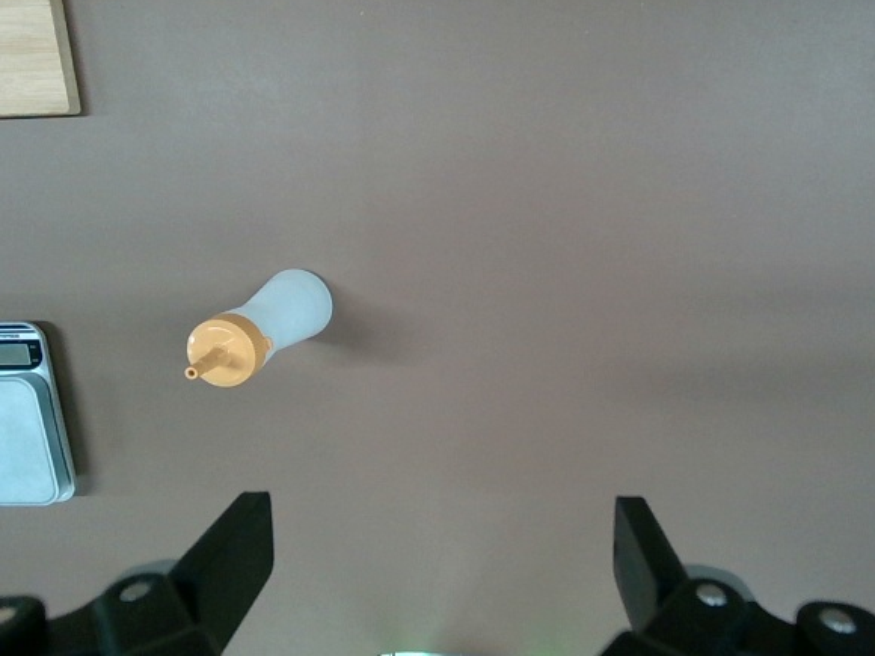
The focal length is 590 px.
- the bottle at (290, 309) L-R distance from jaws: Left by 6.0 inches
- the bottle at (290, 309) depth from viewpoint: 19.6 inches
